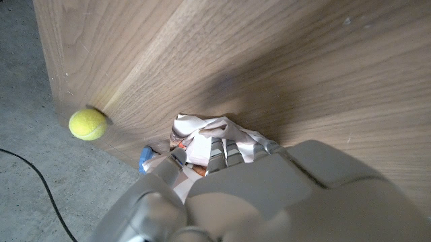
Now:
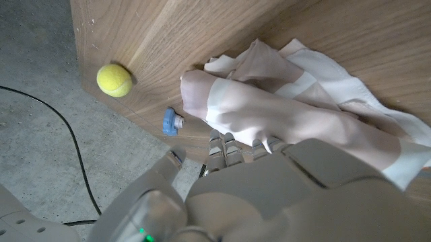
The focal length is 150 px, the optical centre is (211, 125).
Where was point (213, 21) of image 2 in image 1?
[172, 86]
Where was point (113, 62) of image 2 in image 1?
[88, 106]
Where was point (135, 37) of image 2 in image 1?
[107, 90]
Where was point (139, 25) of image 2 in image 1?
[109, 83]
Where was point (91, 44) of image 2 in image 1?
[66, 90]
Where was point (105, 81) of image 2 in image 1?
[77, 126]
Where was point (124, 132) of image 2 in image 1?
[103, 166]
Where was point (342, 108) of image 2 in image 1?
hidden
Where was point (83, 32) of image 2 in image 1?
[58, 81]
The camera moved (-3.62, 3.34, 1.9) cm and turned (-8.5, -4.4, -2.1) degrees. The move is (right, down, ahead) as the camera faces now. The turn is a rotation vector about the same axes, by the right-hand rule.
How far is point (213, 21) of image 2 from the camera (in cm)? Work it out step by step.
Match in image 1: (172, 86)
Lens distortion: small, but non-square pixels can throw off triangulation
Estimated depth: about 17.4 cm
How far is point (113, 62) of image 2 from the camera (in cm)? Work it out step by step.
Match in image 1: (88, 106)
Lens distortion: small, but non-square pixels can throw off triangulation
Estimated depth: about 38.0 cm
